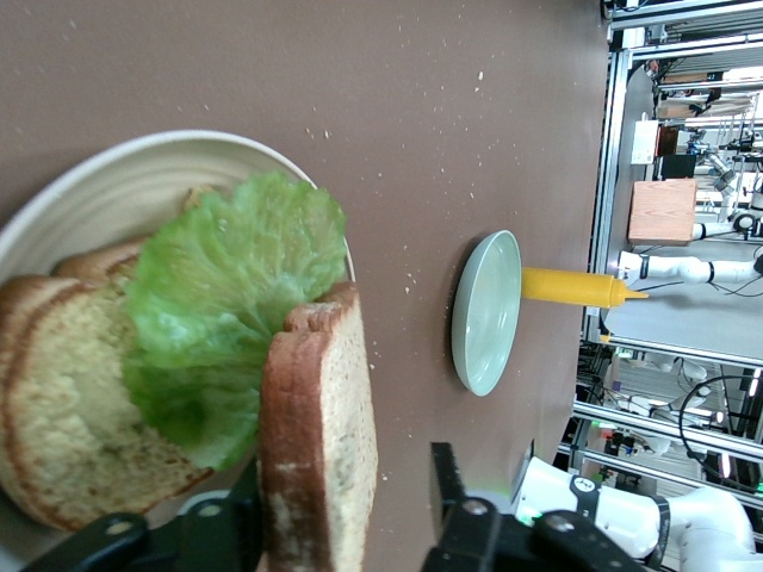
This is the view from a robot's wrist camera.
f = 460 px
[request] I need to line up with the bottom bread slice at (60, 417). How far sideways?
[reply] The left/right displacement of the bottom bread slice at (60, 417) relative to the tool tip is 0.097 m to the left.
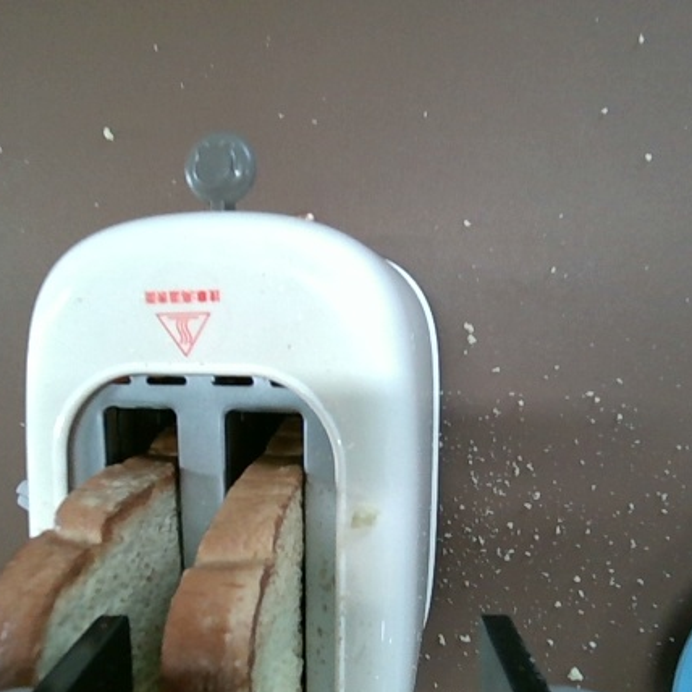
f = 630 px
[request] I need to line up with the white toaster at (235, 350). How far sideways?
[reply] The left/right displacement of the white toaster at (235, 350) relative to the tool tip is 0.023 m to the left.
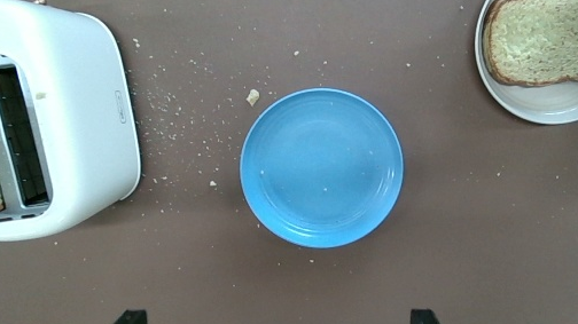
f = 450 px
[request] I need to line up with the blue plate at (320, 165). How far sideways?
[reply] The left/right displacement of the blue plate at (320, 165) relative to the tool tip is 0.024 m to the right.
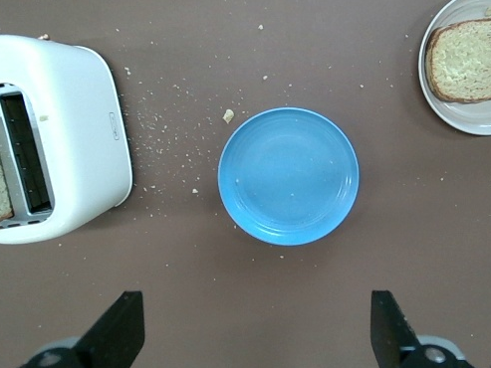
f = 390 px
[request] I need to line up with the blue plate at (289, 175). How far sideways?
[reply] The left/right displacement of the blue plate at (289, 175) relative to the tool tip is 0.018 m to the right.
